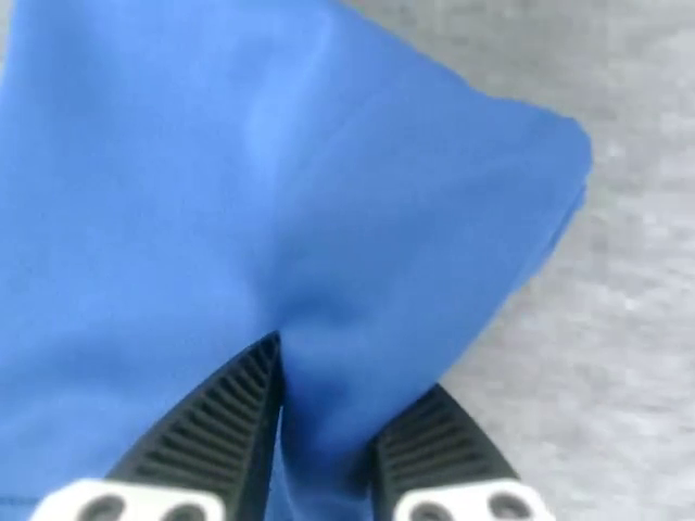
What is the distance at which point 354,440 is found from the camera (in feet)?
0.341

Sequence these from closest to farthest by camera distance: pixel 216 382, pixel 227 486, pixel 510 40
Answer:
pixel 227 486
pixel 216 382
pixel 510 40

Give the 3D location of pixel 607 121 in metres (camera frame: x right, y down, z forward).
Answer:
(0.076, -0.042, 0.149)

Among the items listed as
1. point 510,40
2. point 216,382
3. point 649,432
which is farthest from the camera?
point 649,432

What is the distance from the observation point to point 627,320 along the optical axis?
16.1cm

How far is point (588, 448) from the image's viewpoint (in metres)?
0.170

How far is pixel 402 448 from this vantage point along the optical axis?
0.294 feet

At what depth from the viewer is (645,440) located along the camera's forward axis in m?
0.169

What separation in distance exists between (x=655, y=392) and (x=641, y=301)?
3.3 cm

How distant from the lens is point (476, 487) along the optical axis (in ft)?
0.253

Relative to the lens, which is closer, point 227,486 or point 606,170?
point 227,486

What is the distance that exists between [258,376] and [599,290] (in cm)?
11.3

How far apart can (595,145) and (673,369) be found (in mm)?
80

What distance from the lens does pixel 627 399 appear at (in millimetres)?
167

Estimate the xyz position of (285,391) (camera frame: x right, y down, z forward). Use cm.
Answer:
(-1.7, 3.1, 11.7)

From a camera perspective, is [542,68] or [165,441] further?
[542,68]

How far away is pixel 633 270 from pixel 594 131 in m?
0.046

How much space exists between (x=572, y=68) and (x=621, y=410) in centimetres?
11.5

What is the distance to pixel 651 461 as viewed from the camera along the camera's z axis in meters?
0.171

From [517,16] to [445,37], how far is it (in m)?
0.022

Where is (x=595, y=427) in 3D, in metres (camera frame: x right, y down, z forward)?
(0.082, 0.057, 0.169)

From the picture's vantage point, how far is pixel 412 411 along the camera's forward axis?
0.100 meters

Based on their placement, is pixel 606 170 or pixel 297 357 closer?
pixel 297 357
